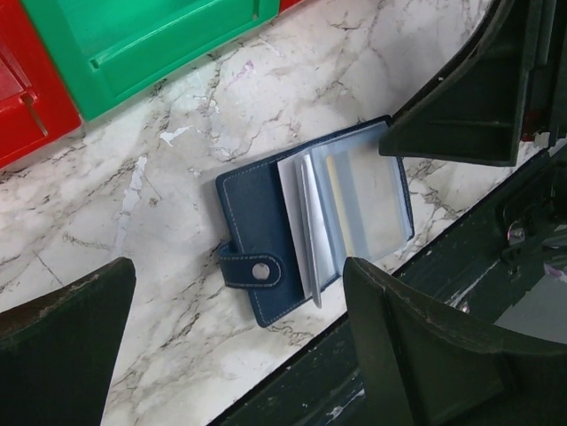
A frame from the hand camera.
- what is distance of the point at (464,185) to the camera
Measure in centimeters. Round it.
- I'd estimate 36 cm.
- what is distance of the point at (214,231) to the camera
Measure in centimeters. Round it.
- I'd estimate 24 cm.
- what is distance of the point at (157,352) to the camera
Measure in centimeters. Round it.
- I'd estimate 23 cm.
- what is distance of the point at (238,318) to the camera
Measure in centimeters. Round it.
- I'd estimate 25 cm.
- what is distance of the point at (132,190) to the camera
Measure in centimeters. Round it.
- I'd estimate 21 cm.
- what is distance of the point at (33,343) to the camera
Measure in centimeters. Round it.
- I'd estimate 8 cm.
